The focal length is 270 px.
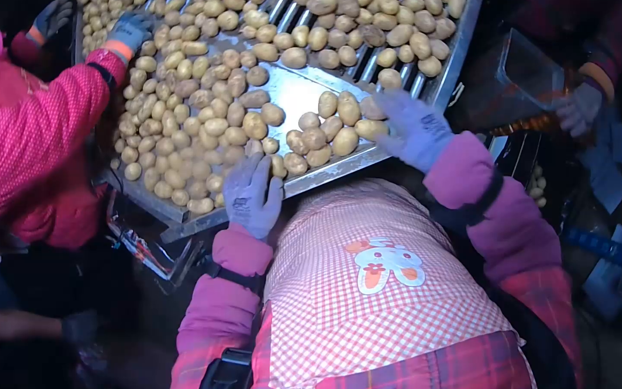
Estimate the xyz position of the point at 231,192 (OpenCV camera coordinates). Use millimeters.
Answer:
(-131, -4, 427)

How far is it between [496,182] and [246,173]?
370 millimetres

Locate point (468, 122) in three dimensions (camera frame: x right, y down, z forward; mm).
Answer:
(688, -302, 971)

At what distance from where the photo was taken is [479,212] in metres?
0.29

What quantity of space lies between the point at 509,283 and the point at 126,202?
879 millimetres

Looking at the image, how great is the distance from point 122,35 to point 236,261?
0.51 meters

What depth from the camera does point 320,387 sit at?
143 millimetres

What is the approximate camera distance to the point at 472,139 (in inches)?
11.48

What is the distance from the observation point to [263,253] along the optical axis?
1.289 ft

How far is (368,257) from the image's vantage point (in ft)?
0.89

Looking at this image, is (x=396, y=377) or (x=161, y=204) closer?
(x=396, y=377)

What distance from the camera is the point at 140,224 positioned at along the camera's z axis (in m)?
0.67

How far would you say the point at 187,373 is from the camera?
0.20 meters

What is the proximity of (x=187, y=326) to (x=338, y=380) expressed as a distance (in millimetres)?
262

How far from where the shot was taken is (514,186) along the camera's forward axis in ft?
0.87

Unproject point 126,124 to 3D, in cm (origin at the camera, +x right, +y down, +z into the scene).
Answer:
(-38.8, -14.6, 44.7)

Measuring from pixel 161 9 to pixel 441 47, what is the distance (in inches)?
23.41

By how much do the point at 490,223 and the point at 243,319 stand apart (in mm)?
358

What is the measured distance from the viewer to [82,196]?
0.44 metres
